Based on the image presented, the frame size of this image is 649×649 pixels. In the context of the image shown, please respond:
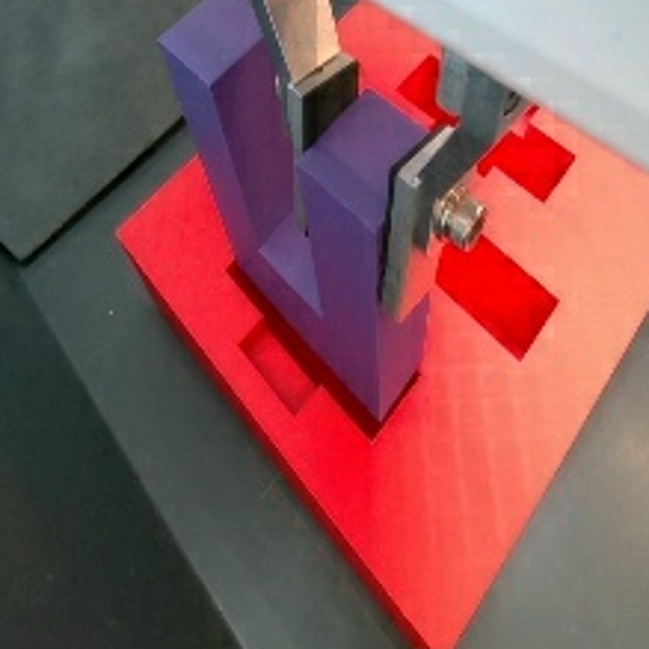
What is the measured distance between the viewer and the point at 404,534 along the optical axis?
186 mm

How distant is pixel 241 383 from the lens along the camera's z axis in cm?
21.9

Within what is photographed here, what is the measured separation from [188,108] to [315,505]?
13.5 centimetres

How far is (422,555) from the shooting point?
18.2 cm

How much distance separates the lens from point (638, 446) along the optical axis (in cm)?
24.3

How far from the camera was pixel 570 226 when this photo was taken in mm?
236

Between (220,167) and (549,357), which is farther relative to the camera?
(549,357)

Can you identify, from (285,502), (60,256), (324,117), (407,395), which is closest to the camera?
(324,117)

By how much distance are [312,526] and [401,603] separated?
7.4 centimetres

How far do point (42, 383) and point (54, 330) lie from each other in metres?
0.061

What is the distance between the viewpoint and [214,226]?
0.257 m

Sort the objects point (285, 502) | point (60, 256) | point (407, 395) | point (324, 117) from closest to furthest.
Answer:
point (324, 117), point (407, 395), point (285, 502), point (60, 256)

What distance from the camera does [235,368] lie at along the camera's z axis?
0.729 feet

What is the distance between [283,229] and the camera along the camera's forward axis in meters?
0.210

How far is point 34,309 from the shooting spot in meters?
0.306

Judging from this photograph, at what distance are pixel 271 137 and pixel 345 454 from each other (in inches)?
4.08

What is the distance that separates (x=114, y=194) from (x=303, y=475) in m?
0.243

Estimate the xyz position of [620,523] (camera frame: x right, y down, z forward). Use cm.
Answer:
(15.0, 7.6, 22.9)

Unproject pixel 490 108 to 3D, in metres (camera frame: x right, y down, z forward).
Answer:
(0.035, -0.034, 0.098)

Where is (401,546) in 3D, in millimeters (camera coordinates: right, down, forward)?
(31, 67, 184)

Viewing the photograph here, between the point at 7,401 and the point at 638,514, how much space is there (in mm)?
312

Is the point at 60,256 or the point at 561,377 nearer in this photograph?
the point at 561,377

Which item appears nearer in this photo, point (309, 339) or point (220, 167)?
point (220, 167)
